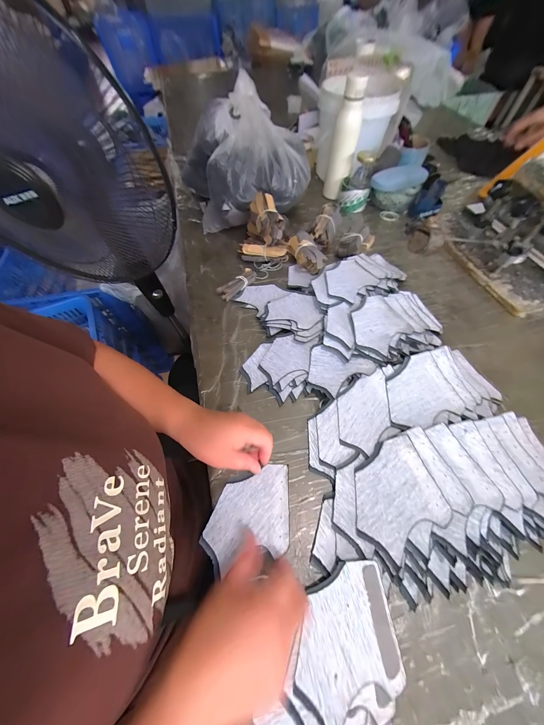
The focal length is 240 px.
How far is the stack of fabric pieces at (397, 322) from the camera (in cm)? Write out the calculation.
Endpoints: (353, 327), (442, 327)
Real span ≈ 16.7 cm
Apparent span = 442 − 353 = 89 px
Depth = focal length × real span / apparent span = 240 × 16.7 / 89 = 45.0 cm
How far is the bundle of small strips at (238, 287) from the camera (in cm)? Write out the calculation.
Endpoints: (220, 296), (255, 272)
Real span ≈ 9.3 cm
Apparent span = √((255 − 220)² + (296 − 272)²) = 42 px
Depth = focal length × real span / apparent span = 240 × 9.3 / 42 = 53.1 cm
